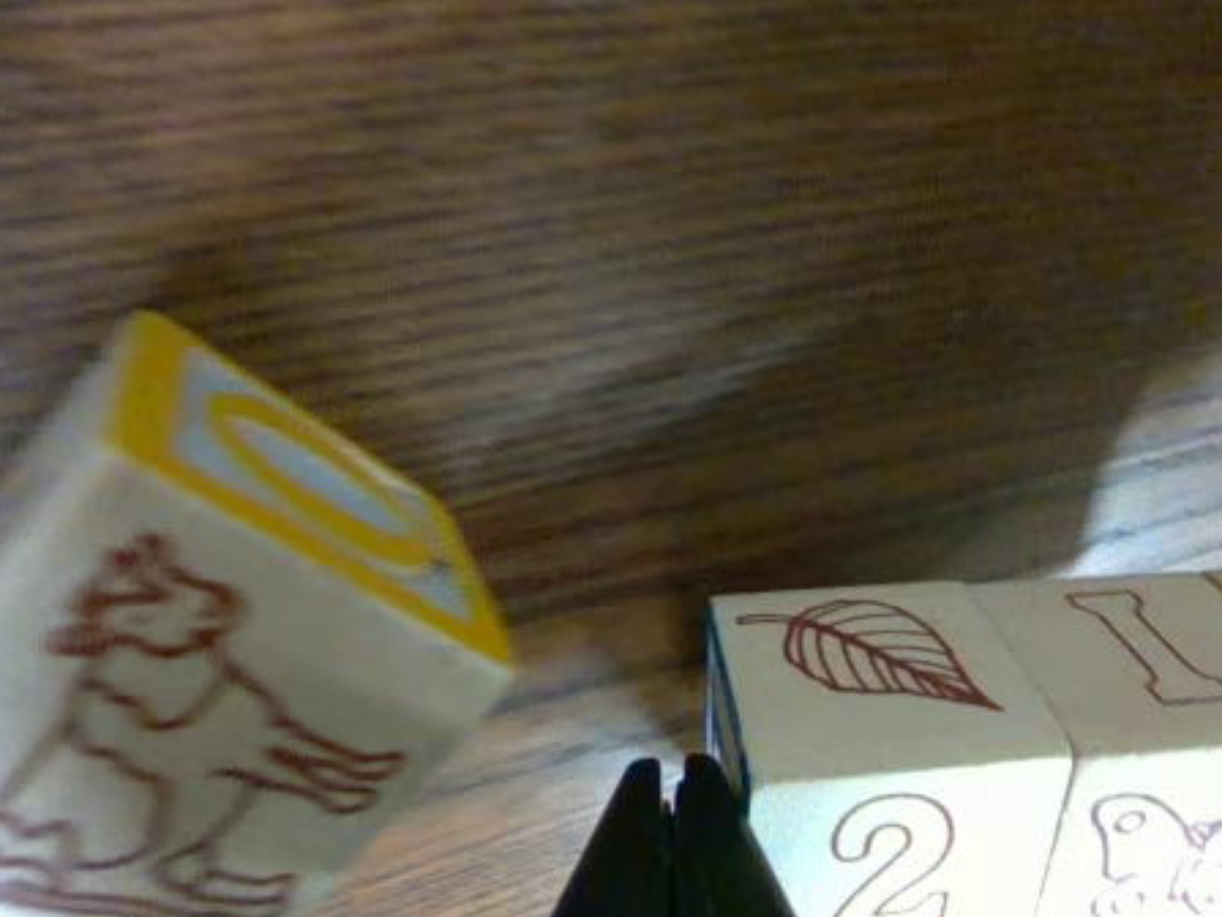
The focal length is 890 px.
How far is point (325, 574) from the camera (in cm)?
5.2
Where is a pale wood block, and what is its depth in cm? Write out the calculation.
Location: (885, 735)
Opposite edges: (743, 789), (1067, 772)
Size in the image = sqrt((1067 - 743)^2 + (789 - 772)^2) = 324 px
Physical size ≈ 2.9 cm
Distance = focal length * physical size / size in the image = 890 * 2.9 / 324 = 8.0 cm
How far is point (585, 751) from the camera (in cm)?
10.7
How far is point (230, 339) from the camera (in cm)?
7.3
